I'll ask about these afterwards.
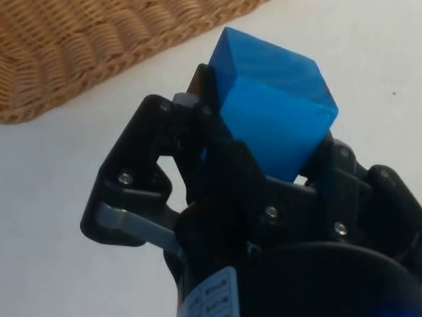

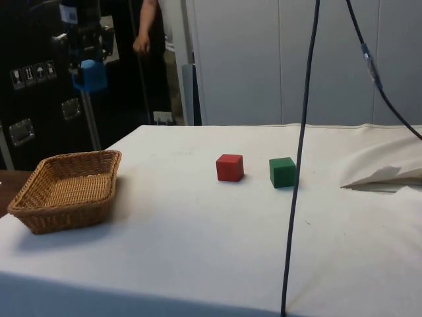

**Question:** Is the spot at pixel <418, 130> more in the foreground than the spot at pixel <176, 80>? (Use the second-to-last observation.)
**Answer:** Nope

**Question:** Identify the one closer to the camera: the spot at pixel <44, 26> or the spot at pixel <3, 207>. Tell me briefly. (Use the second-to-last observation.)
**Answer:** Pretty sure it's the spot at pixel <44, 26>.

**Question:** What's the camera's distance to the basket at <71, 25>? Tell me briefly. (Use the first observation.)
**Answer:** That's 456 millimetres.

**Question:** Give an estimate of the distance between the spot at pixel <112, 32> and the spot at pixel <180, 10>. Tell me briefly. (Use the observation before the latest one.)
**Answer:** Just about 61 millimetres.

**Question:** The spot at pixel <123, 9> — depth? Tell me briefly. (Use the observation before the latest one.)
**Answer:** It's about 458 millimetres away.

